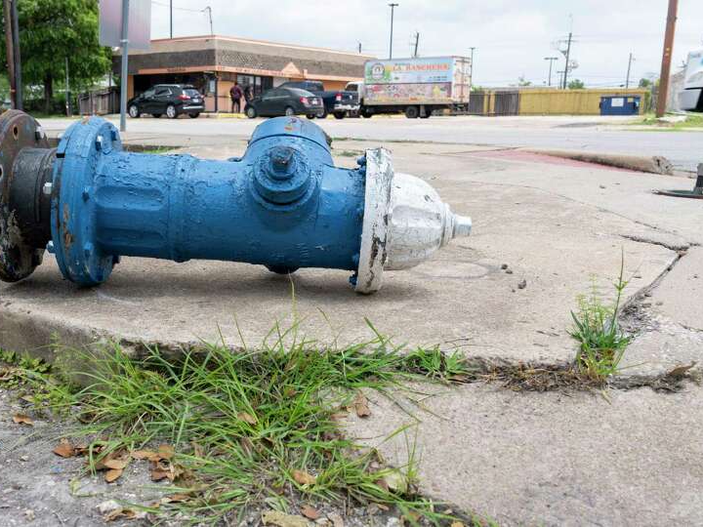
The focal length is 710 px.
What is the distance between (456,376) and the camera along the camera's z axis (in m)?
1.80

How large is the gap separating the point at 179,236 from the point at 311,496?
992 millimetres

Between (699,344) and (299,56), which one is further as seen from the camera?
(299,56)

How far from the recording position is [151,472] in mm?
1514

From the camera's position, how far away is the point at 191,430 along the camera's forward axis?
1.62m

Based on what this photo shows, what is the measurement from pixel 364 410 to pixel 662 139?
1095 cm

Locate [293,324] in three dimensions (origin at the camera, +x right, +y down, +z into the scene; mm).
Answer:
(-161, 169, 1974)

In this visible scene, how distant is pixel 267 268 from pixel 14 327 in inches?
36.1

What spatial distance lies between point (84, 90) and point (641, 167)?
4259 cm

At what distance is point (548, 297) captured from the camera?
2344 mm

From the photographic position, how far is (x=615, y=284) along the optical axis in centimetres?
240

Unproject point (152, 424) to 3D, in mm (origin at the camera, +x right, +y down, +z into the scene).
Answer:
(-465, 375, 1653)

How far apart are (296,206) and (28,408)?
2.96ft

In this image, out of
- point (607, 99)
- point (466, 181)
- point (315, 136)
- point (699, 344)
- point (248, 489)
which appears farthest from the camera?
point (607, 99)

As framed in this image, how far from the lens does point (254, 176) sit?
81.6 inches

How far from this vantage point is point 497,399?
171 centimetres

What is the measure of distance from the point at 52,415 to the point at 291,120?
129cm

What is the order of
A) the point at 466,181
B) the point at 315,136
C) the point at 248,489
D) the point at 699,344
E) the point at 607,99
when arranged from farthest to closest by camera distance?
the point at 607,99 > the point at 466,181 > the point at 315,136 > the point at 699,344 > the point at 248,489

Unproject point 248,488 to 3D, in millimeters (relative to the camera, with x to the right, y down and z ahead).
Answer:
(-208, 455, 1435)

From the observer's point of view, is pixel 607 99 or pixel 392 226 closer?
pixel 392 226

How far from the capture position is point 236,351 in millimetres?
1814

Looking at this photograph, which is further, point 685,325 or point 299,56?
point 299,56

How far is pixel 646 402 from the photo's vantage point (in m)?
1.70
